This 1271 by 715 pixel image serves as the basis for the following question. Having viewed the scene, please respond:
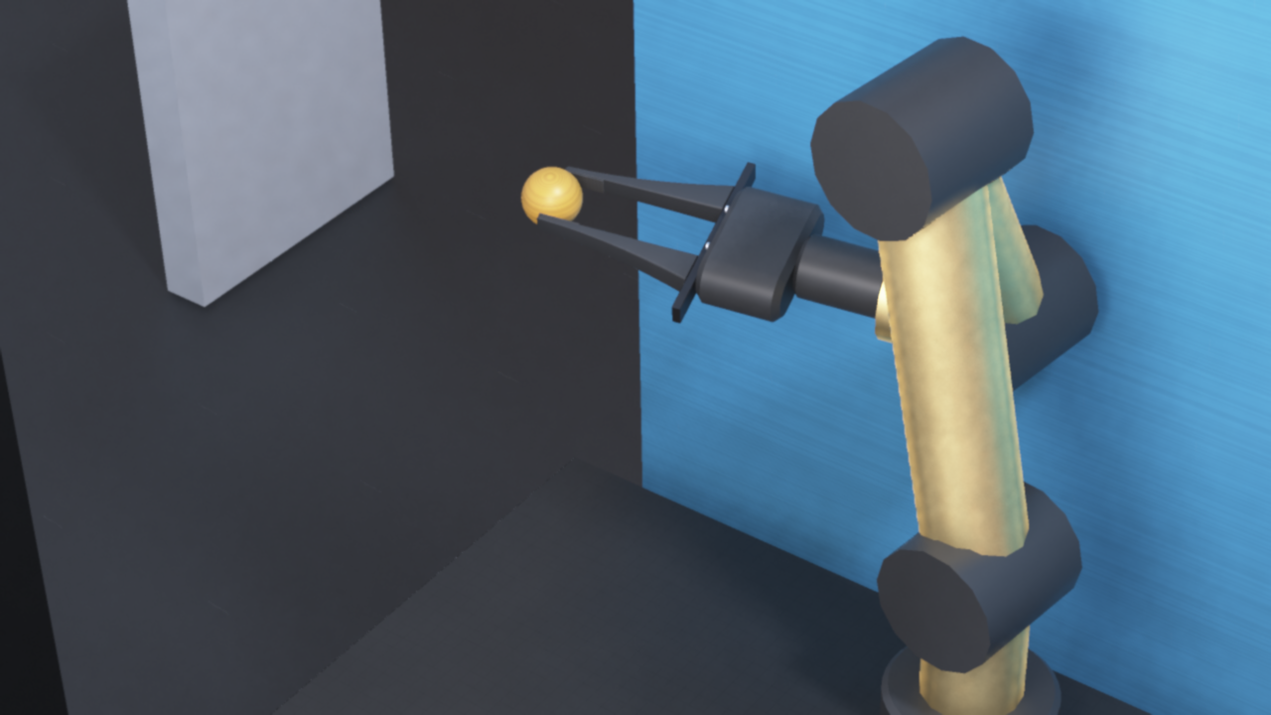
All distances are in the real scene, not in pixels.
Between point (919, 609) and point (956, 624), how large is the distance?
1.09 inches

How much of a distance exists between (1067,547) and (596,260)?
6.811 feet

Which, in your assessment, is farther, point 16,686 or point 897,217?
point 16,686

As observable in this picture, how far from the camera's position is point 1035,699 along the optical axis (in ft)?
5.74

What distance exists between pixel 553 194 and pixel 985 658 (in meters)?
0.41

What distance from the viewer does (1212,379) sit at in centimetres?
175.1

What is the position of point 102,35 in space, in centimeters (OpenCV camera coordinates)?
(-80.5, -48.7, 423.7)

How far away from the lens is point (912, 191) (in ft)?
5.00

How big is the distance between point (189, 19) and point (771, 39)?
1.73m

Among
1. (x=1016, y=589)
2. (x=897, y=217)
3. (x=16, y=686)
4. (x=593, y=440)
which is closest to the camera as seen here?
(x=897, y=217)

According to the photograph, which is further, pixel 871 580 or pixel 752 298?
pixel 871 580

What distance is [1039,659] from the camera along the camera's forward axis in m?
1.78

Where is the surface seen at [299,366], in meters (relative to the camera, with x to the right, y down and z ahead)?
(-0.425, 0.012, 3.549)

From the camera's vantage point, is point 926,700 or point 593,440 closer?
point 926,700

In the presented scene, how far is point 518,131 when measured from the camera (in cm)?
399.6

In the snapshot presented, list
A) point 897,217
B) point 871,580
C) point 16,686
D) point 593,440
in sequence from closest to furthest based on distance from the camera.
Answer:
1. point 897,217
2. point 871,580
3. point 16,686
4. point 593,440

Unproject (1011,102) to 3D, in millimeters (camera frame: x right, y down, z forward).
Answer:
(208, -141, 1554)

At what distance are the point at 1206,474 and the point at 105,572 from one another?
5.738 feet

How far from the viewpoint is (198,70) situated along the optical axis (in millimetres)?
3479

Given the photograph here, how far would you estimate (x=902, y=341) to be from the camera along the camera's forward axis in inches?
63.34

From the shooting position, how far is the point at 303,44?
11.917 feet

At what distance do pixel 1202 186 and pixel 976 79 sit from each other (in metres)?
0.21

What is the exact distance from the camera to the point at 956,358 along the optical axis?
1.60m
